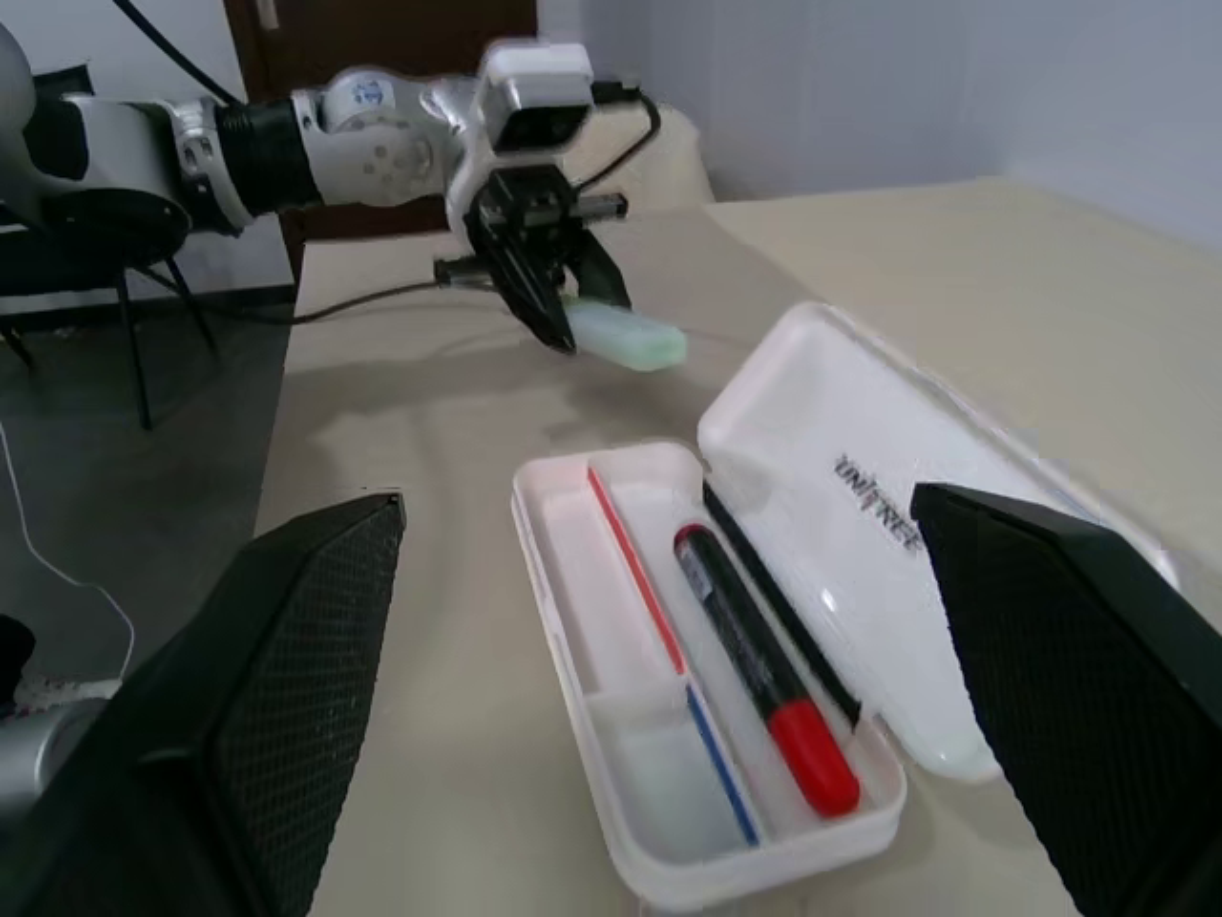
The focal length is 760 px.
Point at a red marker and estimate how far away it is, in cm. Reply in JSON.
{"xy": [808, 746], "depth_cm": 23.6}
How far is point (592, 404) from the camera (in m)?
0.447
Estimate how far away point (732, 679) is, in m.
0.275
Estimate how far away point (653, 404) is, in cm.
44.6
